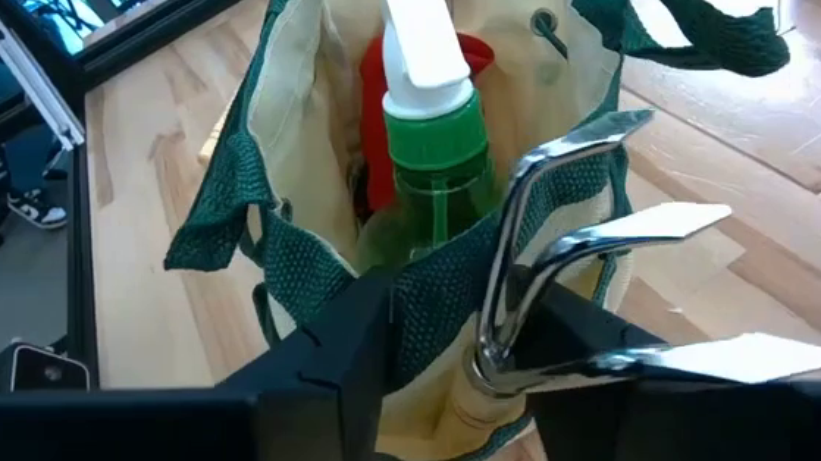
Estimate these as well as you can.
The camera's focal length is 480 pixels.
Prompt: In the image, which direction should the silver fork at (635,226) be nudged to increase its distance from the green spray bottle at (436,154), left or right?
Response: right

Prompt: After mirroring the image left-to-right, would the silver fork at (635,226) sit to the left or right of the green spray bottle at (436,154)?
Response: left

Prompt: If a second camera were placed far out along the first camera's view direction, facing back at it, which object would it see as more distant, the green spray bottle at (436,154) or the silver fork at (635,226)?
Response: the silver fork

